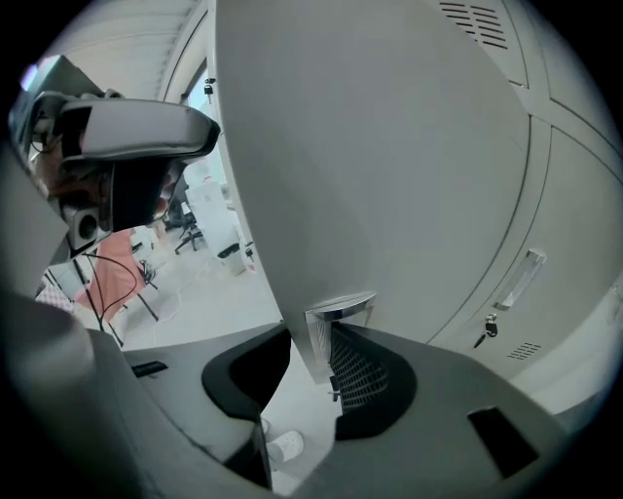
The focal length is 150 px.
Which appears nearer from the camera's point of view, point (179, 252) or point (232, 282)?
point (232, 282)

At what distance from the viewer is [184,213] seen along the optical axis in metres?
1.627

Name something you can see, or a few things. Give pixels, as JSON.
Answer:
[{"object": "metal handle", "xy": [326, 332]}]

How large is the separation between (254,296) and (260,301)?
0.251 ft

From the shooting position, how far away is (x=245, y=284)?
3.886 ft

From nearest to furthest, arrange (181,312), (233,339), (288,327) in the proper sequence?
(233,339)
(288,327)
(181,312)

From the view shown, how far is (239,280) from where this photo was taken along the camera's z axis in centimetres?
123.0

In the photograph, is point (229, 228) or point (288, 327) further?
point (229, 228)

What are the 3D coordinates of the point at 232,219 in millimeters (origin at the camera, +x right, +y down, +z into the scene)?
(-800, -297, 1376)

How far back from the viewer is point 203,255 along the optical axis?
66.05 inches

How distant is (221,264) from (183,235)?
1.266 meters

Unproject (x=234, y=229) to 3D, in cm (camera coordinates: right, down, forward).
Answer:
(-78.3, -19.9, 139.2)

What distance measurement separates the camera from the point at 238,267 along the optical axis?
1281mm

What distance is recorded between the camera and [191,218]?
1.724 metres

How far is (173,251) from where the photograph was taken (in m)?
1.849

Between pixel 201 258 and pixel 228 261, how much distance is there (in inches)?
31.28

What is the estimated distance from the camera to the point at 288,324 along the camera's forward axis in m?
0.096

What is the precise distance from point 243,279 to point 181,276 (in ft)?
2.957
